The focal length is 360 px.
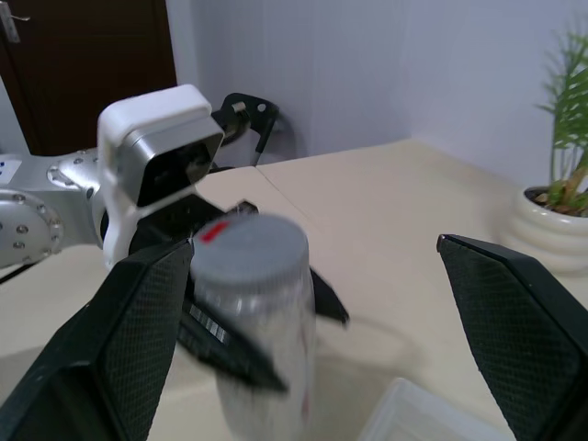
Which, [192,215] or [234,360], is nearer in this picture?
[234,360]

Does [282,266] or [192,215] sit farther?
[192,215]

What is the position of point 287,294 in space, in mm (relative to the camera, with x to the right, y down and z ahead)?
(0, 29, 140)

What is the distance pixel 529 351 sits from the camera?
6.5 centimetres

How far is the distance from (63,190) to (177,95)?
0.109m

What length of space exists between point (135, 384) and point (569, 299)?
80 mm

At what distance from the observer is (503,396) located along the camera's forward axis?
0.240 feet

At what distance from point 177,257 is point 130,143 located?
0.226 ft

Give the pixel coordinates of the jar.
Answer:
(287, 336)

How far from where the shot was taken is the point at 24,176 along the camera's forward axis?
0.704 feet

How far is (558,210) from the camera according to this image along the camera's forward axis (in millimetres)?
448

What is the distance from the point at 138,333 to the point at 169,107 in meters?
0.108

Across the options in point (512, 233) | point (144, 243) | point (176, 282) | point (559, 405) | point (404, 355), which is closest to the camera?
point (559, 405)

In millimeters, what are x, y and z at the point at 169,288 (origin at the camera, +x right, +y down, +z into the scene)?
(-27, 16, 84)

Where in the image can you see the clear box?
(413, 419)

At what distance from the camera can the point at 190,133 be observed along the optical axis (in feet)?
0.489

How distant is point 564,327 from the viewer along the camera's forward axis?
5.9cm

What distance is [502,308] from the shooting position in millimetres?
74

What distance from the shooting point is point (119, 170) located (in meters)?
0.152
